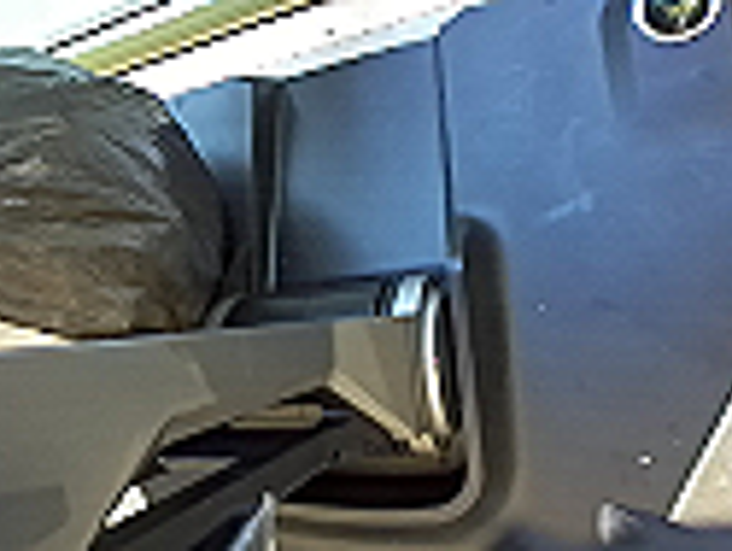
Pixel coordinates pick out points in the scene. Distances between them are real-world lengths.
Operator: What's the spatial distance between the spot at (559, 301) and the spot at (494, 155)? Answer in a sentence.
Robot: The distance of the spot at (559, 301) from the spot at (494, 155) is about 0.123 meters.
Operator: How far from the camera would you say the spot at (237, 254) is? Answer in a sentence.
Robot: Seen from the camera, the spot at (237, 254) lies at a depth of 0.457 meters.
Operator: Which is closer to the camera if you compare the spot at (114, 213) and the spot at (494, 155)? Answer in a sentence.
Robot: Of the spot at (114, 213) and the spot at (494, 155), the camera is closer to the spot at (114, 213).
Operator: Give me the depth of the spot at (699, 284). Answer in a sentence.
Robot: Along the camera's viewing axis, the spot at (699, 284) is 0.353 meters out.
